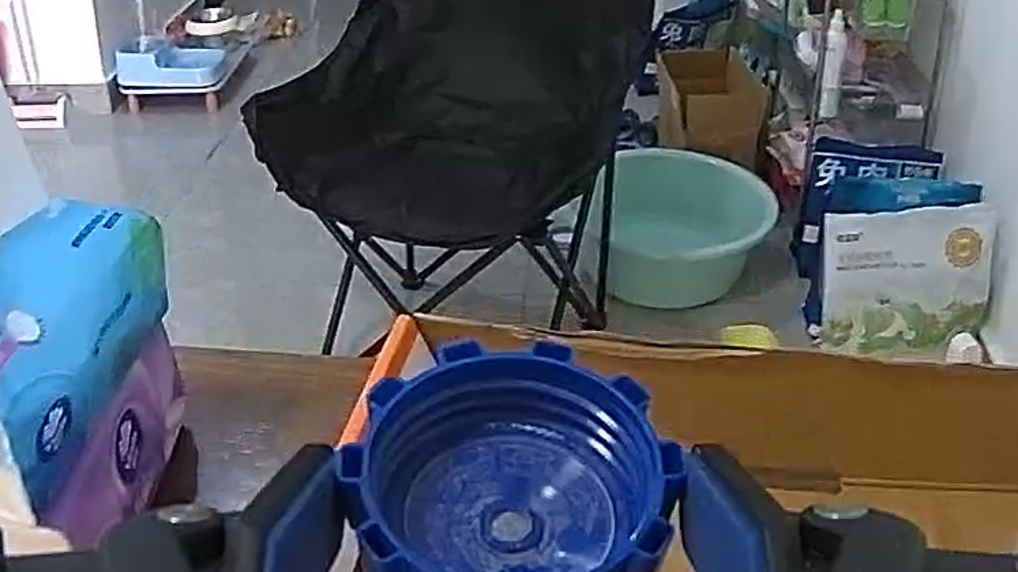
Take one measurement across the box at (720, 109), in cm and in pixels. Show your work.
Real size ≈ 22.9 cm
Edges: (660, 109), (767, 109)
Size in the image = 767 - 660 = 107 px
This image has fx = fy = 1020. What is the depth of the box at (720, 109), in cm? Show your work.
Depth = focal length · real size / size in the image = 1020 · 22.9 / 107 = 218.3 cm
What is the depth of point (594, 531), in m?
0.152
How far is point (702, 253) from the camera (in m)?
1.746
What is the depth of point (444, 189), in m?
1.424
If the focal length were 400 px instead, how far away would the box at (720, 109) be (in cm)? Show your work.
Depth = focal length · real size / size in the image = 400 · 22.9 / 107 = 85.6 cm
